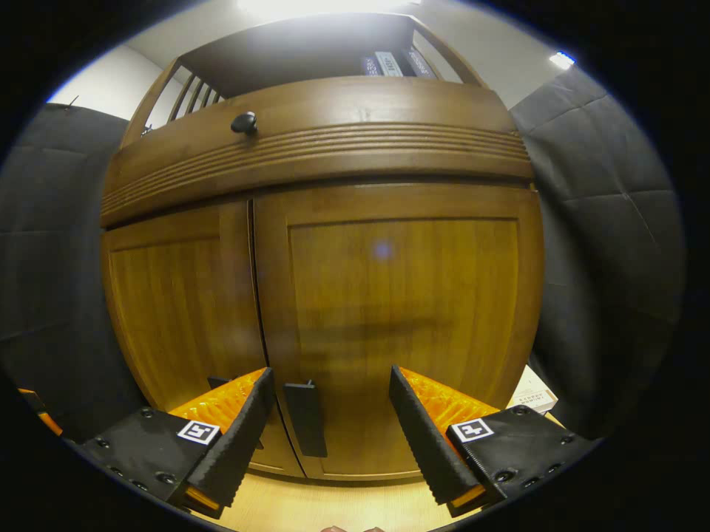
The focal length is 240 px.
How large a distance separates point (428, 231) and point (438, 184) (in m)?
0.045

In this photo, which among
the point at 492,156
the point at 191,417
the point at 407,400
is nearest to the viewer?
the point at 191,417

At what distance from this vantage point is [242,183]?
0.592ft

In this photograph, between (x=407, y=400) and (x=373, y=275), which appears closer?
(x=407, y=400)

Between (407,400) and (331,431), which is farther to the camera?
(331,431)

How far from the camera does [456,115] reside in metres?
0.168

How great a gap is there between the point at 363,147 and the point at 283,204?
0.284 feet

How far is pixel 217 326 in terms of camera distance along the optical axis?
19.4 cm

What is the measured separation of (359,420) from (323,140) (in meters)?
0.313

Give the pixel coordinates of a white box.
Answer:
(533, 395)

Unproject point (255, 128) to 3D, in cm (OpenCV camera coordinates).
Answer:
(-9.1, -15.2, 17.8)

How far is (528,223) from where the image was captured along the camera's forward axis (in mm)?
167

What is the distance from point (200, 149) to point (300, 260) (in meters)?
0.182

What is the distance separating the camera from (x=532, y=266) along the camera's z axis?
0.170 meters

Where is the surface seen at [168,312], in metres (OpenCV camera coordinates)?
(-0.202, 0.057, 0.196)

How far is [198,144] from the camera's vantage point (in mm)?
183

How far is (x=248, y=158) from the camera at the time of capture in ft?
0.598

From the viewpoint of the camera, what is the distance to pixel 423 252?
17.7cm
